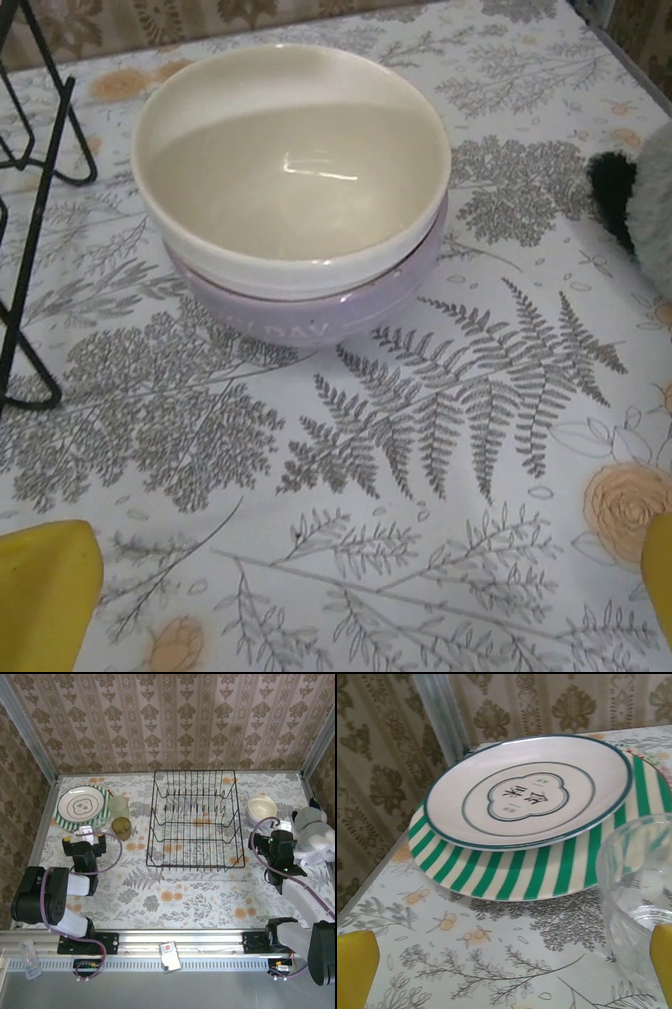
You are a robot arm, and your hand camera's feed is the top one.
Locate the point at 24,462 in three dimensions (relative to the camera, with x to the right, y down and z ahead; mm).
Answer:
(-131, 54, 236)

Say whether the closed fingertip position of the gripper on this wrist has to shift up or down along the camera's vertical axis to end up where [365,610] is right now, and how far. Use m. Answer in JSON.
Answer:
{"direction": "down", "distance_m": 0.061}

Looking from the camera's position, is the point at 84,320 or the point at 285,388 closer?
the point at 285,388

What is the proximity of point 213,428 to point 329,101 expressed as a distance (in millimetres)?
147

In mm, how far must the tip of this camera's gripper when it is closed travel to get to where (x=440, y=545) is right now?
120

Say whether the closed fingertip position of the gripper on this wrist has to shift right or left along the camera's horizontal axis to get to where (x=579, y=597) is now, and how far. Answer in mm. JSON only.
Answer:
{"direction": "right", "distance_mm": 79}

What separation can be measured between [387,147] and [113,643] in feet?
0.703

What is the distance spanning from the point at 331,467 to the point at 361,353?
5.6 cm

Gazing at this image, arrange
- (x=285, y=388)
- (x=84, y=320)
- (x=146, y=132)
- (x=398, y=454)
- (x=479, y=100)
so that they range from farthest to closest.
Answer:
1. (x=479, y=100)
2. (x=84, y=320)
3. (x=285, y=388)
4. (x=398, y=454)
5. (x=146, y=132)

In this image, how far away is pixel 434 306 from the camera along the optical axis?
26.2 centimetres

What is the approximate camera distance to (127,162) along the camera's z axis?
34.4 centimetres

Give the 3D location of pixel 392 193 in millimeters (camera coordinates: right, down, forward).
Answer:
(24, -60, 230)

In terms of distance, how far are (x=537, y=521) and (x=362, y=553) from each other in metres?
0.067

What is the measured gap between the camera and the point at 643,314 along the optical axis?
247 millimetres

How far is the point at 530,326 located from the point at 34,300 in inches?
9.75

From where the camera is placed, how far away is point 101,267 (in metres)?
0.295

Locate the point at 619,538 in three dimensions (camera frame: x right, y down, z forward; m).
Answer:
(0.105, 0.075, 0.195)

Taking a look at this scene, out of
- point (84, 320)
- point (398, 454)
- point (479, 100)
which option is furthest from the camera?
point (479, 100)

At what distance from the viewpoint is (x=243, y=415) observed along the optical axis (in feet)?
0.784

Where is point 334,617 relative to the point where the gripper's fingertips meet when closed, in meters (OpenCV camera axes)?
(-0.006, 0.063, 0.098)

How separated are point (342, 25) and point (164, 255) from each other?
0.248 m

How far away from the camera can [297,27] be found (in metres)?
0.419

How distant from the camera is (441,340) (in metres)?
0.250

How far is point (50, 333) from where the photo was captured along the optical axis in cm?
27.4

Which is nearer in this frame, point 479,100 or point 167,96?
point 167,96

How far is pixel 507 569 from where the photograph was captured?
7.64 inches

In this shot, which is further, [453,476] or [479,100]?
[479,100]
